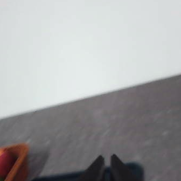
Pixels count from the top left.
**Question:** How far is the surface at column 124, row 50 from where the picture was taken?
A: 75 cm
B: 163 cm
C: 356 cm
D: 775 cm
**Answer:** A

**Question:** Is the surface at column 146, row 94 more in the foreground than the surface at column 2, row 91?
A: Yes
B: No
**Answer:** A

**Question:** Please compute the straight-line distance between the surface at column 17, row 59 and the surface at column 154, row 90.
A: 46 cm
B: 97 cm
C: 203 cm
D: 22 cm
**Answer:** A

